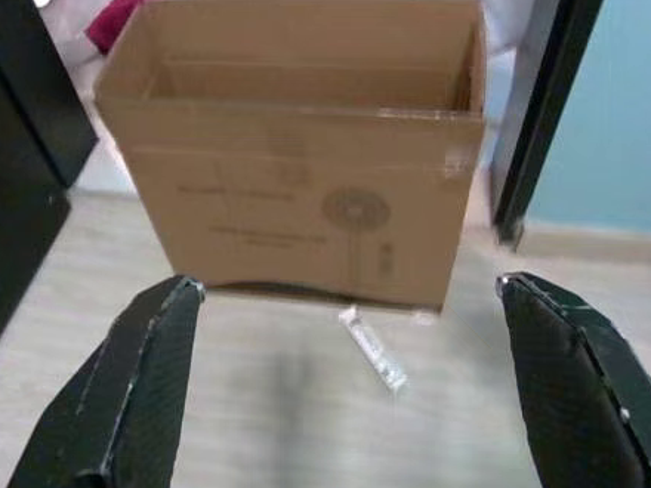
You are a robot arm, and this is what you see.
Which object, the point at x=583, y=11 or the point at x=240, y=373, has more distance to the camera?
The point at x=240, y=373

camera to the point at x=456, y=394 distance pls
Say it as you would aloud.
Thirty-three inches

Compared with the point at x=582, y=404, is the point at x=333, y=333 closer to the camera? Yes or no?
No

